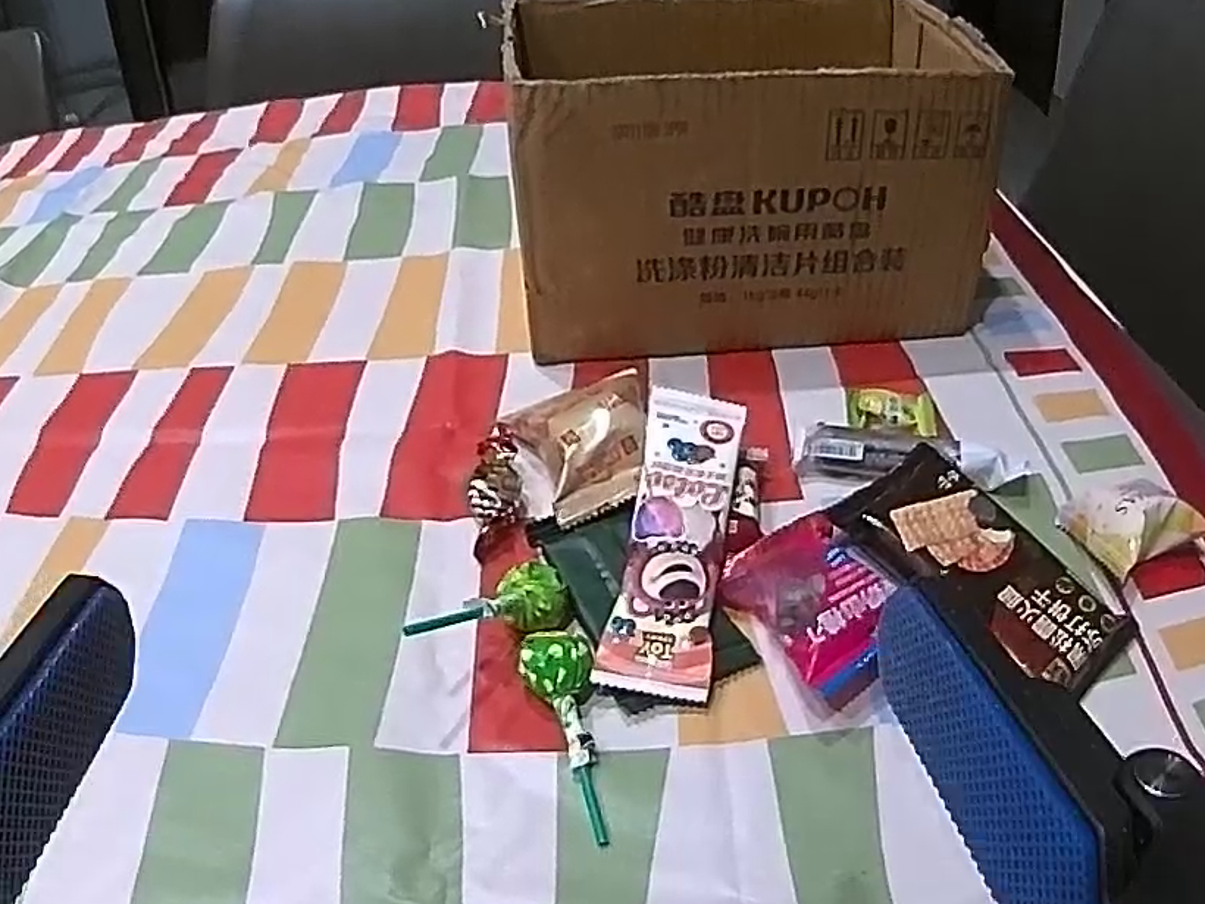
If a pan meant to centre the red-pink pouch went the wrong way, which edge of the view would the red-pink pouch drift toward, left or right? -> Right.
With a horizontal ruler's zero at the left edge of the photo, which has the larger reading, the dark brown cracker pack or the long pink packet at <675, 549>? -> The dark brown cracker pack.
Placing ten identical items end to end, which would make the longer row: ten of the long pink packet at <675, 549> or the open cardboard box at <760, 174>? -> The open cardboard box.
If the picture were mirrored horizontally, on which side of the dark brown cracker pack would the long pink packet at <675, 549> show up, left or right? -> Right.
